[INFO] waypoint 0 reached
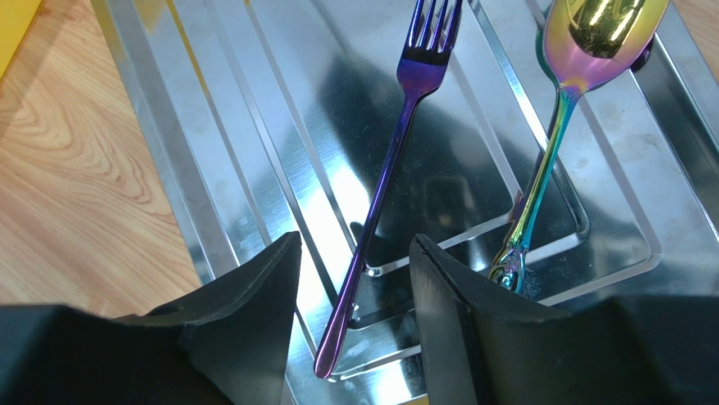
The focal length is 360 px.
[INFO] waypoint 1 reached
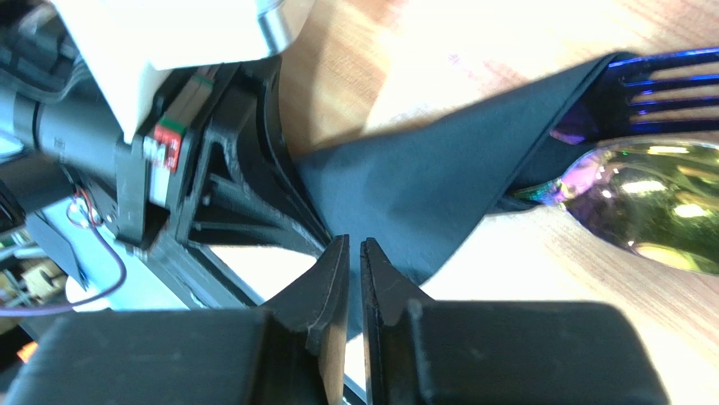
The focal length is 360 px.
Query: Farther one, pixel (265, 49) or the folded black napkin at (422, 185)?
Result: The folded black napkin at (422, 185)
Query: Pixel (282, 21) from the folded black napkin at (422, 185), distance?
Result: 0.095 metres
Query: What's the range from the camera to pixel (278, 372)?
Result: 0.046 metres
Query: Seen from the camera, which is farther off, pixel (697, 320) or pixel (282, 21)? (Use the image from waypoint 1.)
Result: Pixel (697, 320)
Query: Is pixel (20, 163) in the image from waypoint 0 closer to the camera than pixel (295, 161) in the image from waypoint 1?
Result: No
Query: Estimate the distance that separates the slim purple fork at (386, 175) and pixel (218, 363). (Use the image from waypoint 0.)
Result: 0.138 metres
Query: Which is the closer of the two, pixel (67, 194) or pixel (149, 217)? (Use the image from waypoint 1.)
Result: Pixel (149, 217)
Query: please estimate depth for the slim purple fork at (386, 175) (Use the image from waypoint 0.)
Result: 0.189 metres
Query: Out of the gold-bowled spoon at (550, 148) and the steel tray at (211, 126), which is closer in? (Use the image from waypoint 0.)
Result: The gold-bowled spoon
